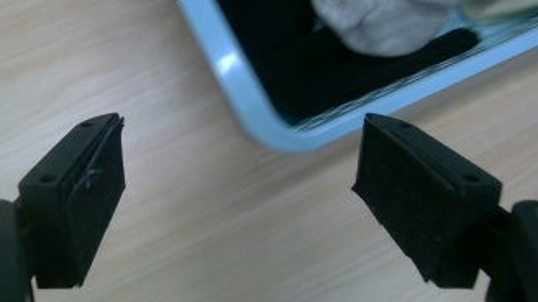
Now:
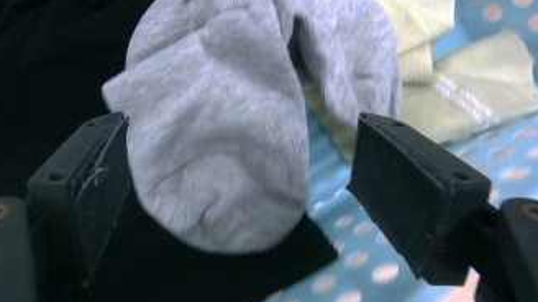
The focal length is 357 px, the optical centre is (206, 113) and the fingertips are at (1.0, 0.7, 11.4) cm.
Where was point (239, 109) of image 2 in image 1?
out of view
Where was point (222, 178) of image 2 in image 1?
out of view
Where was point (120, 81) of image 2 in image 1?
out of view
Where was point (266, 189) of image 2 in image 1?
[416, 4]
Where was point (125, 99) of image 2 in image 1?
out of view
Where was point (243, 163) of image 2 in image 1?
out of view
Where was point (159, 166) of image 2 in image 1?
out of view
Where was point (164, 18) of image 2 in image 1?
out of view
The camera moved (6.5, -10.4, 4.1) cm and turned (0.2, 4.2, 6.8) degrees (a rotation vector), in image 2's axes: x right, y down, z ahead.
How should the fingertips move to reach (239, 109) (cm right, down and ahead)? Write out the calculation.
In image 1: out of view, so can't triangulate
Depth by eye ≈ 14.4 cm
Right of the camera = (x - centre x) × depth / focal length = (239 - 206) × 14.4 / 357 = 1.3 cm
Down from the camera = (y - centre y) × depth / focal length = (109 - 113) × 14.4 / 357 = -0.2 cm
Offset = (right, down, depth) - fingertips = (1.3, -0.2, 14.4) - (1.0, 0.7, 11.4) = (0.3, -0.9, 3.0) cm
Would the fingertips close on that exact spot? no
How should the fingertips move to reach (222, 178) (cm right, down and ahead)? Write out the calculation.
In image 1: out of view, so can't triangulate
Depth by eye ≈ 15.2 cm
Right of the camera = (x - centre x) × depth / focal length = (222 - 206) × 15.2 / 357 = 0.7 cm
Down from the camera = (y - centre y) × depth / focal length = (178 - 113) × 15.2 / 357 = 2.8 cm
Offset = (right, down, depth) - fingertips = (0.7, 2.8, 15.2) - (1.0, 0.7, 11.4) = (-0.3, 2.1, 3.8) cm
Would the fingertips close on that exact spot? no
